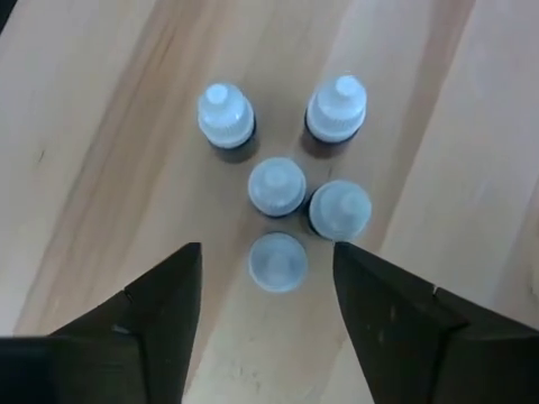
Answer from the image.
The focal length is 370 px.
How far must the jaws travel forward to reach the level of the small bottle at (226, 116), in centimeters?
1.2
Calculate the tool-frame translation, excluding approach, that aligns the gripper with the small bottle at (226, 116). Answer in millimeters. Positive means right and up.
[-14, 41]
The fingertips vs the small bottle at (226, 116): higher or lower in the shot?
lower
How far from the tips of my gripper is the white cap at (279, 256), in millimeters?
6
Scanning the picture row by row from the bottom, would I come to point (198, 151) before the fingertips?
no
